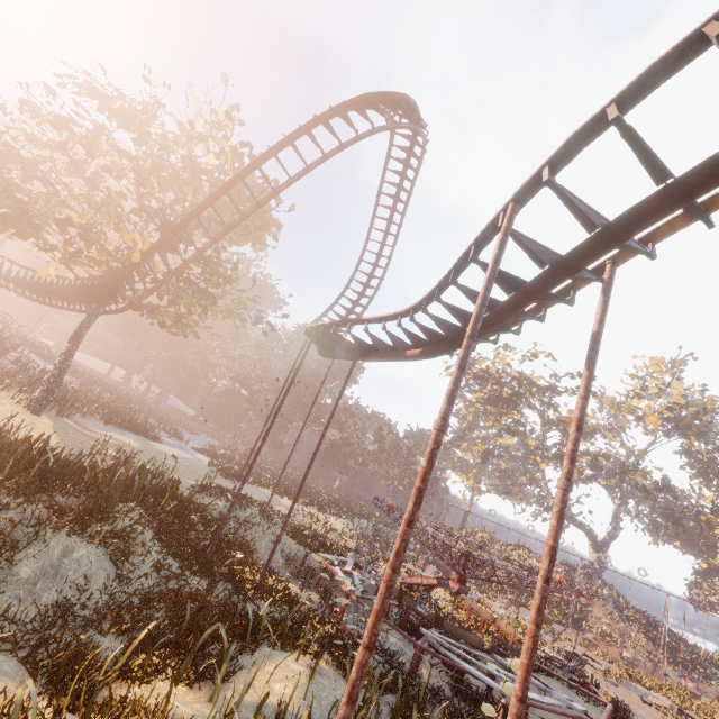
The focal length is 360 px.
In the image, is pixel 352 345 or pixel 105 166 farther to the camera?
pixel 105 166

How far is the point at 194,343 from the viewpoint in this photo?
188ft

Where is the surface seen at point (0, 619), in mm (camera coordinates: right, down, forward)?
(-6572, 4762, 6582)

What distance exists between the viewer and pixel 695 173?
13.7 feet

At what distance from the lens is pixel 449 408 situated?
15.8 ft

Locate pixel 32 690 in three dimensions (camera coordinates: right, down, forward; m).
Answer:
(-4.39, 4.44, 4.82)

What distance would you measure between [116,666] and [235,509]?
11777 millimetres

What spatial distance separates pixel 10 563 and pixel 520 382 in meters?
42.2

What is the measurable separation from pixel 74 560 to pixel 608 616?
148ft

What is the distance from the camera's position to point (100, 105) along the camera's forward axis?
1844 cm

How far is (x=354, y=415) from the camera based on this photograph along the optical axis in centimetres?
7444

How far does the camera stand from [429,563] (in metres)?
35.9

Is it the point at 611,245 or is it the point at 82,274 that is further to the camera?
the point at 82,274

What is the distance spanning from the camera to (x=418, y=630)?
13.6 meters

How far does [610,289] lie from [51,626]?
485 inches

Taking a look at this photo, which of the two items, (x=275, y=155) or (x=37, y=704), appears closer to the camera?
(x=37, y=704)

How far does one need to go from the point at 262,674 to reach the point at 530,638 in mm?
6854

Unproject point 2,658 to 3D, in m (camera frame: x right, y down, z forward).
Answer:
(-6.05, 5.07, 6.09)

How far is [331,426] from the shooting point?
7162 cm

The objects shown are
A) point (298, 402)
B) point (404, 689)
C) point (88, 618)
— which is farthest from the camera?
point (298, 402)

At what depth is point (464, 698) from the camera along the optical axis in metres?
10.9

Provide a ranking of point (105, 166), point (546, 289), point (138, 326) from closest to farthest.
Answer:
point (546, 289) < point (105, 166) < point (138, 326)

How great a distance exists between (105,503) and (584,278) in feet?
42.5
